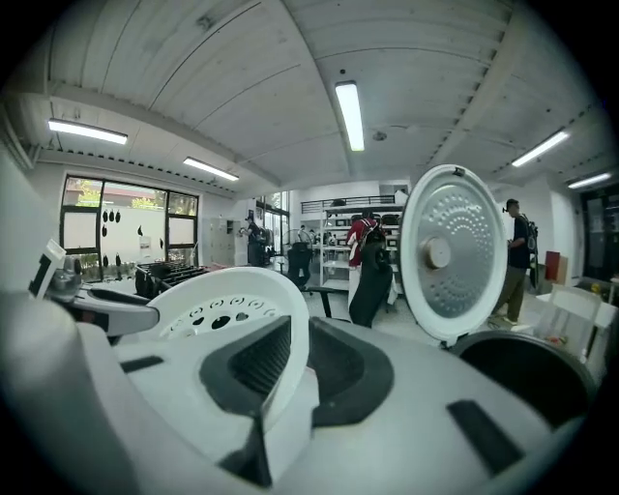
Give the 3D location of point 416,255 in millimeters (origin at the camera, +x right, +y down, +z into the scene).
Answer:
(146, 11, 157)

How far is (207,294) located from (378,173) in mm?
3807

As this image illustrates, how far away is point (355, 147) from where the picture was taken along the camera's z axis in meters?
1.811

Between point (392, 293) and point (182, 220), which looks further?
point (182, 220)

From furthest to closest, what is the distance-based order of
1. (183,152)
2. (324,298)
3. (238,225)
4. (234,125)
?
1. (238,225)
2. (183,152)
3. (234,125)
4. (324,298)

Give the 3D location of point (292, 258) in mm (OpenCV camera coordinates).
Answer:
(-155, 208, 2635)

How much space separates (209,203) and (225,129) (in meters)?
2.649

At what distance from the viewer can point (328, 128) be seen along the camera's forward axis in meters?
1.818

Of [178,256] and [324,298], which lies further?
[178,256]

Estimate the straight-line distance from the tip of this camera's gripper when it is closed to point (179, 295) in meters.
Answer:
0.162

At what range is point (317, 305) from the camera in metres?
2.420

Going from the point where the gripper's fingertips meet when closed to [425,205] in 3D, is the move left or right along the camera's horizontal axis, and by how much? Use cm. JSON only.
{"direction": "right", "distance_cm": 17.2}

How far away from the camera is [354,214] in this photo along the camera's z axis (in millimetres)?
3047

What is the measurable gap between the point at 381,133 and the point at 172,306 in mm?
2397

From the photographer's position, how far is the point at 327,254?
3346 millimetres

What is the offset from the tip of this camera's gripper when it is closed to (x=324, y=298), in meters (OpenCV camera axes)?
(0.217, 0.407, 1.157)

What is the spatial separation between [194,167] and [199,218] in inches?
56.32

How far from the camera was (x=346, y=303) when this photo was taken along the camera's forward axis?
2.533 m

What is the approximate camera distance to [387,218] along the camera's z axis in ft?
8.614

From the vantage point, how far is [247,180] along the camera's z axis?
3576 mm

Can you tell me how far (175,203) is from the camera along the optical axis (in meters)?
3.034

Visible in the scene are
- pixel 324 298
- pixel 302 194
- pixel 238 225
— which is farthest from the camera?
pixel 302 194

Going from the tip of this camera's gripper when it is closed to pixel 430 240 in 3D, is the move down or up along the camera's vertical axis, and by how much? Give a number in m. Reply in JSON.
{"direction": "up", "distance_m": 0.062}

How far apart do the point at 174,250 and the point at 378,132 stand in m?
4.864

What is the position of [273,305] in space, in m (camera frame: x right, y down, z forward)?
(-0.030, 0.063, 0.150)

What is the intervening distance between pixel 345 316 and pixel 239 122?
3271 mm

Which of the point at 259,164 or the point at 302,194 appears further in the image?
the point at 302,194
